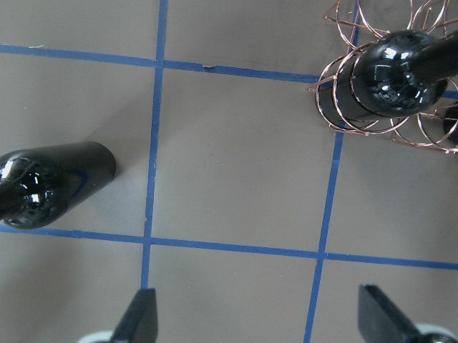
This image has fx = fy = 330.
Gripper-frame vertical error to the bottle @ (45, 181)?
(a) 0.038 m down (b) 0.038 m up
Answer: b
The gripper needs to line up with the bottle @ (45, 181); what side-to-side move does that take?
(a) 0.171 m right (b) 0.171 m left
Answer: b
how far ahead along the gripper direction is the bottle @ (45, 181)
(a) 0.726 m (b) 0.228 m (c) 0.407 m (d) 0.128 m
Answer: d
